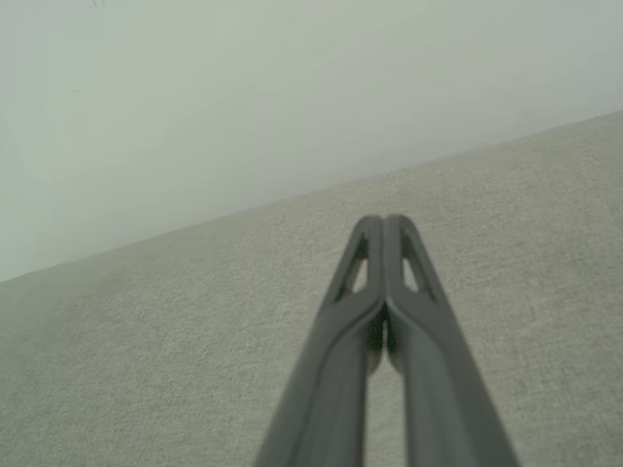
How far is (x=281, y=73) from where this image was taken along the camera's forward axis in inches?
25.01

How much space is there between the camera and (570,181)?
0.332m

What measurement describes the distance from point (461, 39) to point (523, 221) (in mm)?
340

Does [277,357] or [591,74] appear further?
[591,74]

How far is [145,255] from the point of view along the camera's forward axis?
0.535m

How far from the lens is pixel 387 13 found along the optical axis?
22.19 inches

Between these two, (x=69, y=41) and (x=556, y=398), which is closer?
(x=556, y=398)

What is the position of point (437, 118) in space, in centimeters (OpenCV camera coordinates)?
(16.7, -15.4, 62.4)

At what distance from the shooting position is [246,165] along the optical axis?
72.3 cm

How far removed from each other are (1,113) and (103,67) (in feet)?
0.657

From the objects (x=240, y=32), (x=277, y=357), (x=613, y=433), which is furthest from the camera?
(x=240, y=32)

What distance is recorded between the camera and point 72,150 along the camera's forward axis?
775 mm

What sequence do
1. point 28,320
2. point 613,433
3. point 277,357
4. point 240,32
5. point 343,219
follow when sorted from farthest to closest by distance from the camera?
point 240,32 > point 28,320 > point 343,219 > point 277,357 > point 613,433

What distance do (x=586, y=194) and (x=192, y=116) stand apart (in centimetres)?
54.2

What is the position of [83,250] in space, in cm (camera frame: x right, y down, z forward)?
(-38.9, 2.7, 89.3)

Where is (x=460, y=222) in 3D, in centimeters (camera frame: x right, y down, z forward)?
(10.8, -0.8, 34.2)

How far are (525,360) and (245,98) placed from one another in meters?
0.538

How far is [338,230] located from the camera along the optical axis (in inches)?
15.80

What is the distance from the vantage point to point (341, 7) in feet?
1.875

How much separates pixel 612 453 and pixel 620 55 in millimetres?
531

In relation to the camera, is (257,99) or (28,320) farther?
(257,99)

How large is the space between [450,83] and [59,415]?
0.525 meters

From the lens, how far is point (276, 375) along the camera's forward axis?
11.47 inches
